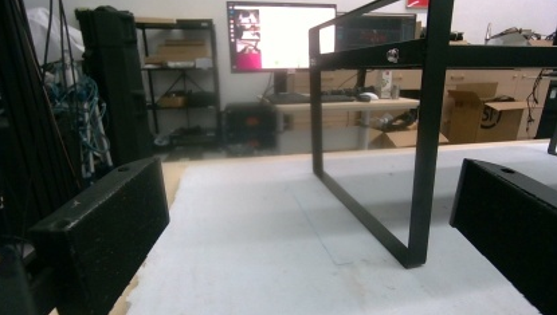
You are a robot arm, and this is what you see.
Q1. Say the depth of the spot at x=171, y=286.
1. 18 centimetres
2. 26 centimetres
A1. 1.

Q2. which is nearer, the spot at x=122, y=125 or the spot at x=181, y=60
1. the spot at x=122, y=125
2. the spot at x=181, y=60
A2. 1.

Q3. Which is the closer of the two, the spot at x=446, y=280 or the spot at x=314, y=34?
1. the spot at x=446, y=280
2. the spot at x=314, y=34
A3. 1.

Q4. Depth check: is the spot at x=230, y=75 in front of the spot at x=117, y=58 from the camera's point of view?
1. No
2. Yes
A4. 1.

Q5. how far the spot at x=230, y=75 from the spot at x=171, y=286
1. 57 centimetres
2. 173 centimetres
3. 303 centimetres
4. 99 centimetres
A5. 3.

Q6. How far is the spot at x=117, y=58 to the spot at x=446, y=280?
1. 327 centimetres
2. 228 centimetres
3. 159 centimetres
A6. 2.

